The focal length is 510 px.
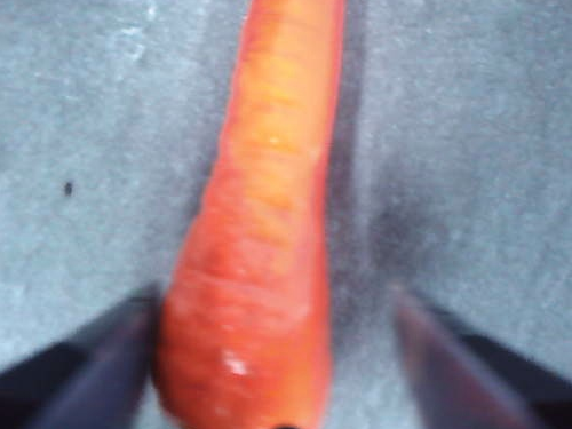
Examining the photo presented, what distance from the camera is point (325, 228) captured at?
5.68 inches

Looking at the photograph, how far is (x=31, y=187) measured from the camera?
151 millimetres

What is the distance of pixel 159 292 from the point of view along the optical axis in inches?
5.79

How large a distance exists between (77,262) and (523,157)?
129mm

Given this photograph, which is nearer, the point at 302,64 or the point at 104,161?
the point at 302,64

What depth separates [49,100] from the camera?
0.15m

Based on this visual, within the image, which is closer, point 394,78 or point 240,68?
point 240,68

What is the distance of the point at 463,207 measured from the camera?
0.14 meters

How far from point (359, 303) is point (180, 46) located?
9.0 centimetres

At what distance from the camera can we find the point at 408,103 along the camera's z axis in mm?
144

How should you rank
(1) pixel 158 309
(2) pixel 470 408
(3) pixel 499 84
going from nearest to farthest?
(2) pixel 470 408 < (1) pixel 158 309 < (3) pixel 499 84

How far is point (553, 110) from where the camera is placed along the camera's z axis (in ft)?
0.46

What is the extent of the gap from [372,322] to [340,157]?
51mm

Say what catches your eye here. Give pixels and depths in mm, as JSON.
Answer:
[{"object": "carrot", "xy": [264, 209], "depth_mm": 106}]

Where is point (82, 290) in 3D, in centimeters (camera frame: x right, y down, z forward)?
(-5.9, 2.2, 15.0)

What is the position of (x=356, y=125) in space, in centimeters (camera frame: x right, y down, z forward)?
(2.0, -2.5, 14.5)

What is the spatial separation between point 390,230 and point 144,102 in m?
0.08

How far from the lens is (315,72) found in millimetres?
118
